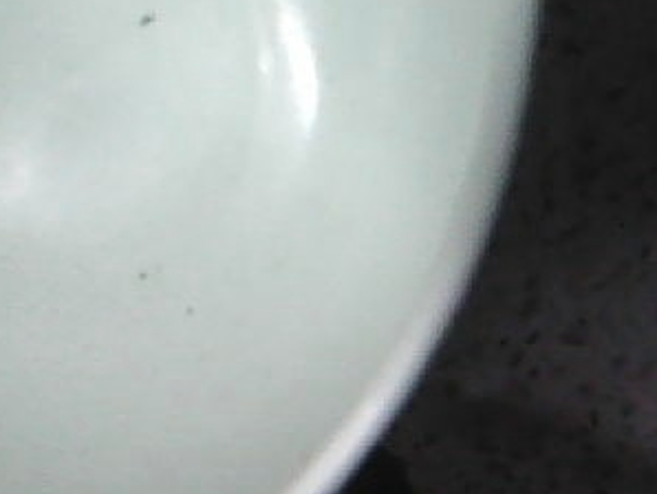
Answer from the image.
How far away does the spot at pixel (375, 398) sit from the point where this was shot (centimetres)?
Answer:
8.6 cm.
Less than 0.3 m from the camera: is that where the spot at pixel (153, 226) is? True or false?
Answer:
True.
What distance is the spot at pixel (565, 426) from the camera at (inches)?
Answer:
5.4 in.
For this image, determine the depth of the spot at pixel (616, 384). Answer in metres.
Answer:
0.136 m.
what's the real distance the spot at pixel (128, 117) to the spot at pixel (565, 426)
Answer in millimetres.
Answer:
70 mm.
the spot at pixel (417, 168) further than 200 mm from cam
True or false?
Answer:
False.
